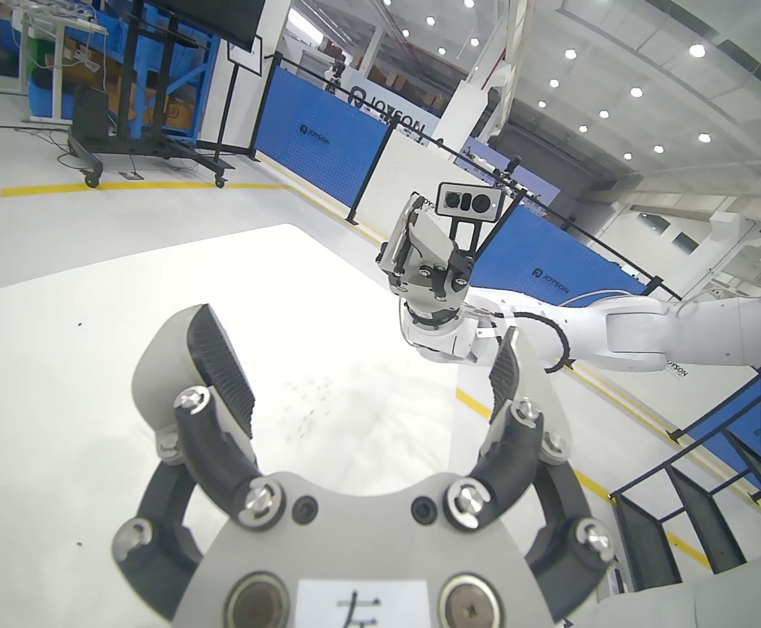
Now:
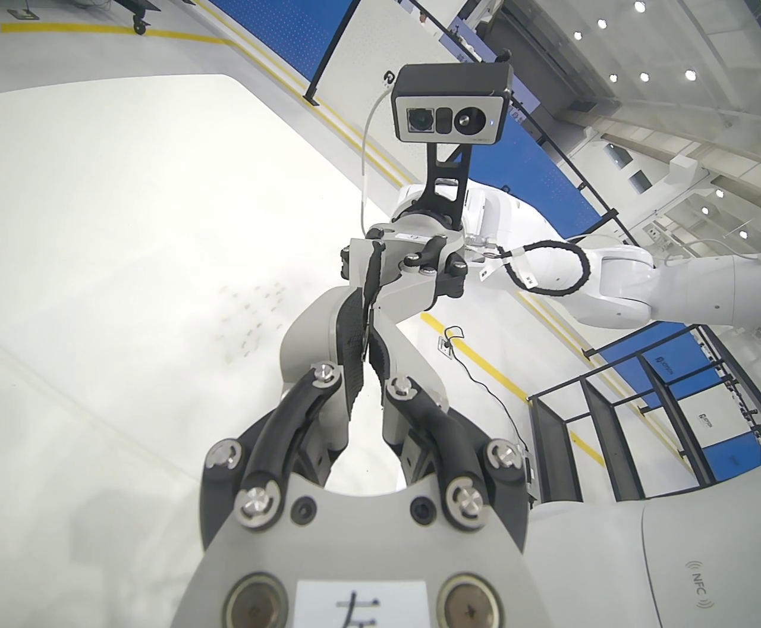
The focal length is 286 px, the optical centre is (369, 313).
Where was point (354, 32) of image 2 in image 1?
[384, 166]
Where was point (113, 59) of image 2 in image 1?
[201, 206]
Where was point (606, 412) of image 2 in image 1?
[704, 503]
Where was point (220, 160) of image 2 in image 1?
[285, 286]
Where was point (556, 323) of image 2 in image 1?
[630, 404]
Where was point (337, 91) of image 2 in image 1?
[373, 212]
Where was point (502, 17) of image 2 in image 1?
[509, 128]
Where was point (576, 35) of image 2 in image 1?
[582, 129]
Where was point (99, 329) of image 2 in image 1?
hidden
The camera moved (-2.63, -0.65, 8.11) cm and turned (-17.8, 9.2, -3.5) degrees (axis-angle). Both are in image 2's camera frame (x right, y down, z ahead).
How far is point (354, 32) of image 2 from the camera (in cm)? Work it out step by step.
In image 1: (384, 166)
Lens distortion: too large to triangulate
Depth by eye: about 224.0 cm
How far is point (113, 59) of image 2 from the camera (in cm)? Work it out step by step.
In image 1: (201, 206)
Lens distortion: too large to triangulate
Depth by eye: about 136.7 cm
